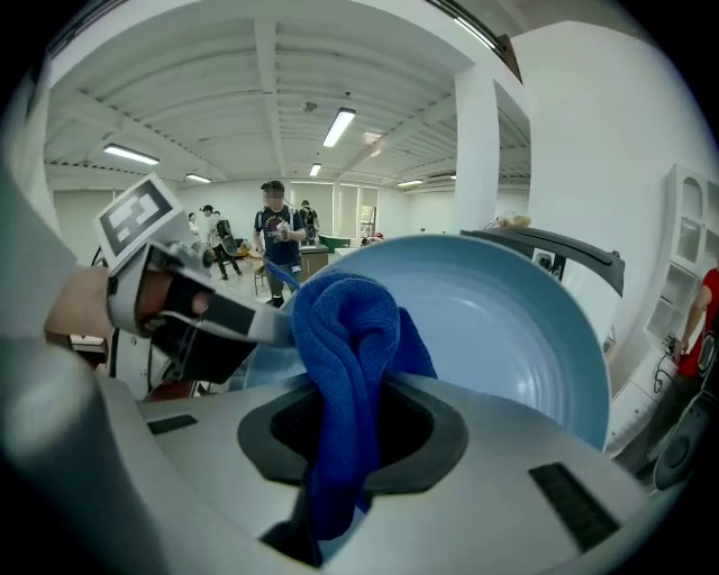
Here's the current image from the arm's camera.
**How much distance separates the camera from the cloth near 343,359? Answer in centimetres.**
About 8.2 centimetres

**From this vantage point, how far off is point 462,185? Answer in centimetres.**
About 100.0 centimetres

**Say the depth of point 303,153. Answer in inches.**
About 125.5 inches

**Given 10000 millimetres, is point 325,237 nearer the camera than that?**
Yep

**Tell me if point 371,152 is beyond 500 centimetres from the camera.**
Nope

